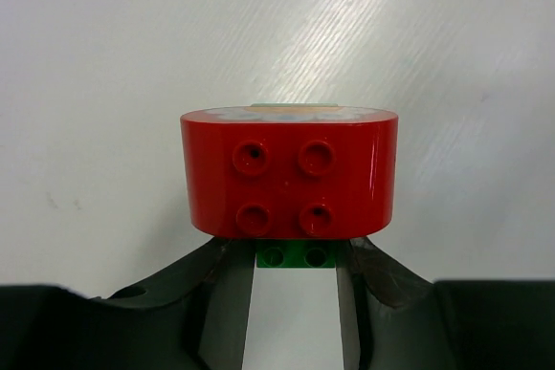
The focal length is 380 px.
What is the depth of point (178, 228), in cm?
26.0
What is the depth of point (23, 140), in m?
0.24
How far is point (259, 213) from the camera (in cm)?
9.9
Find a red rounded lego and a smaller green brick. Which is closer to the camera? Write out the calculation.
Red rounded lego: at (283, 171), depth ≈ 9.6 cm
Smaller green brick: at (275, 252), depth ≈ 13.0 cm
Compare the depths: 9.6 < 13.0
Closer to the camera: red rounded lego
